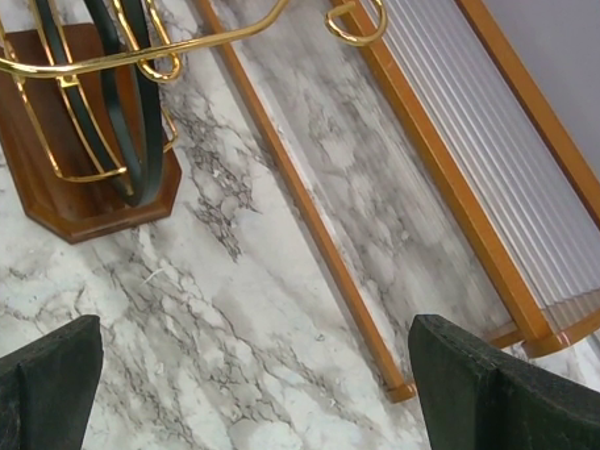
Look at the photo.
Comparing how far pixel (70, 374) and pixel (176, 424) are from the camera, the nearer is pixel (70, 374).
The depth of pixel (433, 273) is 53.8 centimeters.
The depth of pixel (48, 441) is 10.7 centimeters.
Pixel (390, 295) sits 51.0 centimeters from the camera.
